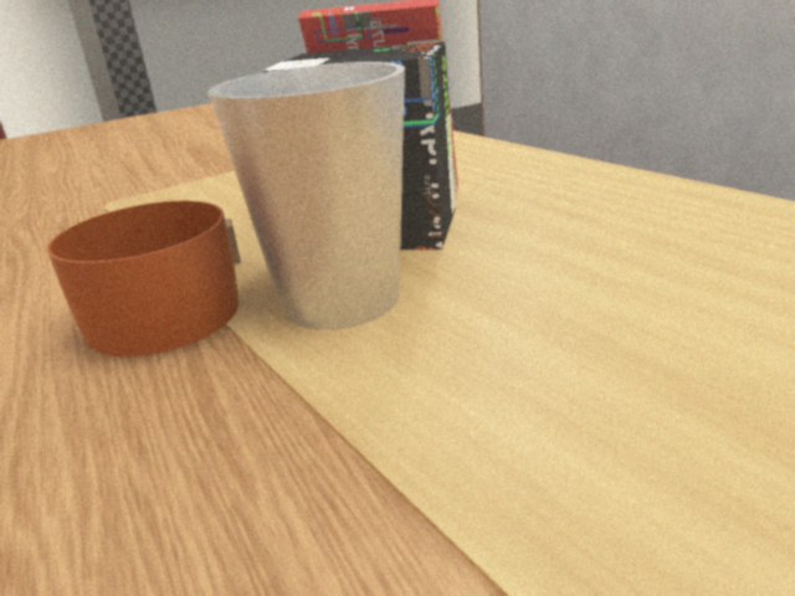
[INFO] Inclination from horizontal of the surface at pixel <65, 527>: 0 degrees
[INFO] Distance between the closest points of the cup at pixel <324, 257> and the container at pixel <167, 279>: 1.4 cm
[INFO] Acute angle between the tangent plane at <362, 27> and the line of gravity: 19 degrees
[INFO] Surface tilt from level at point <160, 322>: 86 degrees
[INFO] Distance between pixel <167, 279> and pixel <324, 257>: 6.5 cm
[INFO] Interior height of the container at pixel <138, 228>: 3.9 cm
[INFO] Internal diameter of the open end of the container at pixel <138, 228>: 7.2 cm
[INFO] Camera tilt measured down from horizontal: 26 degrees
